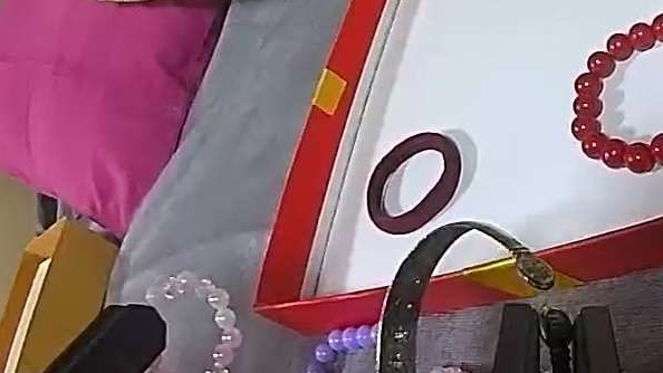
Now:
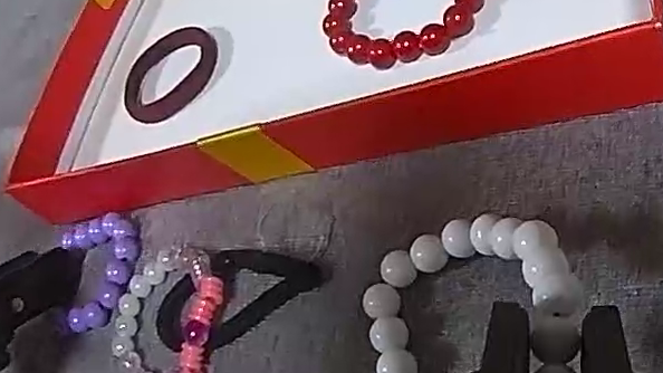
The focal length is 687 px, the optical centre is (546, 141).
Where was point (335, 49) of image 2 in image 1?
[589, 155]
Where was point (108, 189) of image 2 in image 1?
[365, 309]
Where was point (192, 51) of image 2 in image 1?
[433, 158]
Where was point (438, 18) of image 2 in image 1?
out of view
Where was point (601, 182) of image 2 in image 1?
out of view
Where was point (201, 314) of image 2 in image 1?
out of view
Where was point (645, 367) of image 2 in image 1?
out of view
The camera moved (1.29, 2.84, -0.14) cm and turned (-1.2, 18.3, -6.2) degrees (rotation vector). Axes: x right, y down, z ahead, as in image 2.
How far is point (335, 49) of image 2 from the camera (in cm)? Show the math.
In image 1: (589, 155)
Lens distortion: too large to triangulate
Depth ~ 22.6 cm
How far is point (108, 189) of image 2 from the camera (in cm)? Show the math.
In image 1: (365, 309)
Lens distortion: too large to triangulate
Depth ~ 21.3 cm
